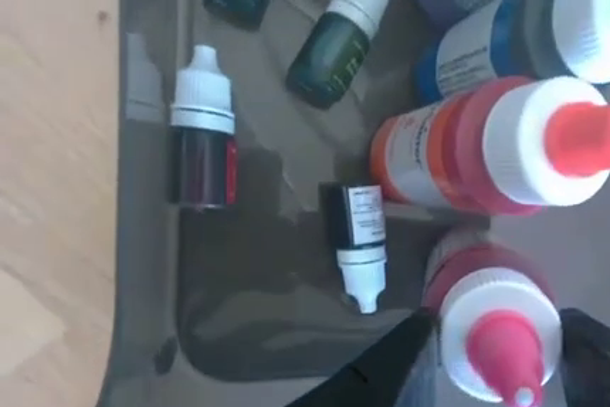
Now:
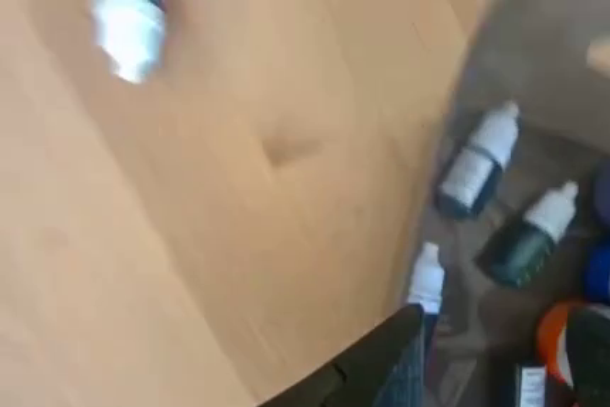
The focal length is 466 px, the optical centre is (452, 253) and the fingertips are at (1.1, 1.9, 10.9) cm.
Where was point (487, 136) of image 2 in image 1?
out of view
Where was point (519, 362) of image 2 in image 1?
[347, 184]
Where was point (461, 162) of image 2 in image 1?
out of view
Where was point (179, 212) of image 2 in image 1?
out of view
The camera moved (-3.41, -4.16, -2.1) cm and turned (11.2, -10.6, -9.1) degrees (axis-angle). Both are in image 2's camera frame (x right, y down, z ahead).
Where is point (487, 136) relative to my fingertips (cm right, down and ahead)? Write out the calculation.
In image 1: out of view, so can't triangulate
Depth by eye ≈ 17.9 cm
Right of the camera = (x - centre x) · depth / focal length = (487 - 452) · 17.9 / 466 = 1.3 cm
Down from the camera = (y - centre y) · depth / focal length = (136 - 253) · 17.9 / 466 = -4.5 cm
Offset = (right, down, depth) - fingertips = (1.3, -4.5, 17.9) - (1.1, 1.9, 10.9) = (0.2, -6.4, 7.0) cm
Is that point where the fingertips would close? no
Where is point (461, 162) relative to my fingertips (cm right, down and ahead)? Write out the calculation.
In image 1: out of view, so can't triangulate
Depth by eye ≈ 17.8 cm
Right of the camera = (x - centre x) · depth / focal length = (461 - 452) · 17.8 / 466 = 0.3 cm
Down from the camera = (y - centre y) · depth / focal length = (162 - 253) · 17.8 / 466 = -3.5 cm
Offset = (right, down, depth) - fingertips = (0.3, -3.5, 17.8) - (1.1, 1.9, 10.9) = (-0.8, -5.4, 6.9) cm
Is that point where the fingertips would close? no
